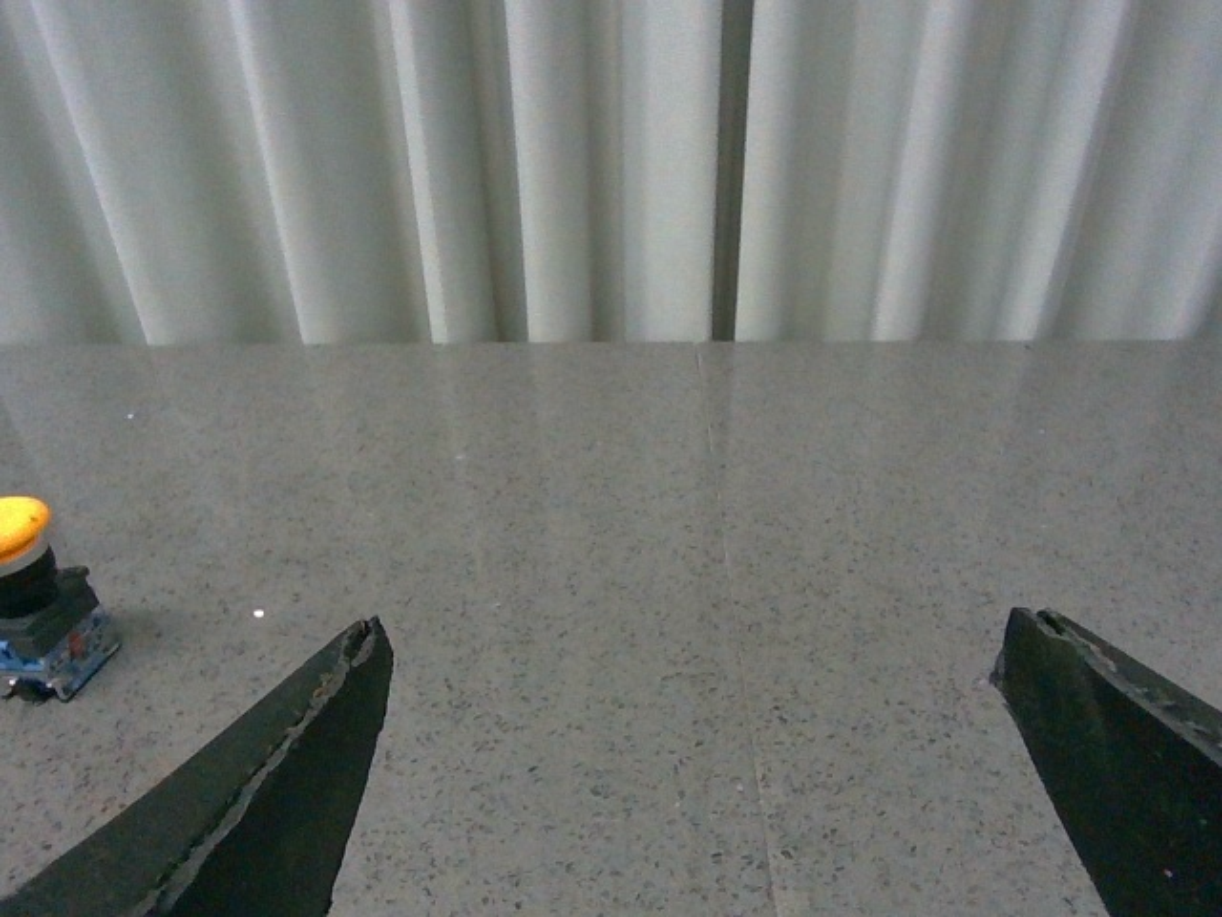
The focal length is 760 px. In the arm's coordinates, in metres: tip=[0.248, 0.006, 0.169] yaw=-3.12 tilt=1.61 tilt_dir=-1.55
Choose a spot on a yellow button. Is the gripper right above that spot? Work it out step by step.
Yellow button: at (23, 514)
Going straight down, the gripper lands: below the picture
Gap right in the picture ≈ -0.236 m
Gap up in the picture ≈ 0.168 m
Picture right, in the arm's axes = (cos(yaw), sin(yaw)) = (cos(-3.12), sin(-3.12)) = (-1.000, -0.022)
Picture up, in the arm's axes = (-sin(yaw), cos(yaw)) = (0.022, -1.000)
Move = gap right * picture right + gap up * picture up = -0.236 * (-1.000, -0.022) + 0.168 * (0.022, -1.000) = (0.240, -0.163) m
New position = tip + move = (0.248, 0.006) + (0.240, -0.163) = (0.488, -0.157) m
Length of the move = sqrt(0.240^2 + (-0.163)^2) = 0.290 m
Lined up (within 0.02 m)? 0.290 >= 0.02, so no
